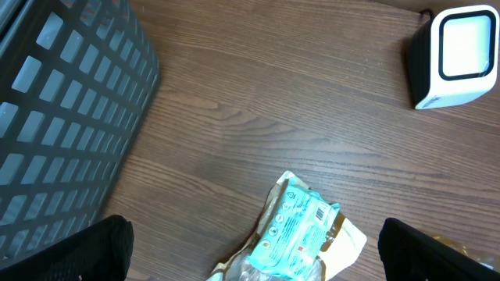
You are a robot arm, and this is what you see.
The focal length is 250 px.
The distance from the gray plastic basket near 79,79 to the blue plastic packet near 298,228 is 0.30 meters.
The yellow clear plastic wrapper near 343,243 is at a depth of 0.36 meters.
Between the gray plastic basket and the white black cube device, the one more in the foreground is the gray plastic basket.
